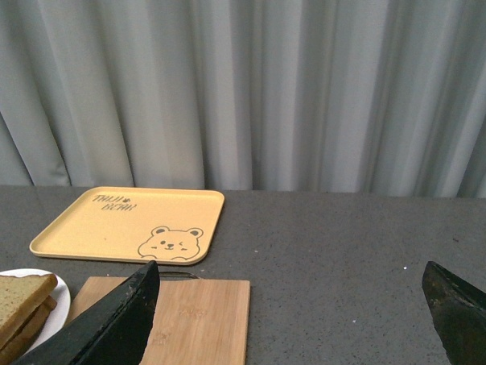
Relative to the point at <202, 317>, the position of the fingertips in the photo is higher.
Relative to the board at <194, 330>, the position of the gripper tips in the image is higher.
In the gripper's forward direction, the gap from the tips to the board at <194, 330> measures 0.183 metres.
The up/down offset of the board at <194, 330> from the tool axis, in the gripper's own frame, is 0.271 metres down.
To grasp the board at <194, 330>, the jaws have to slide left.
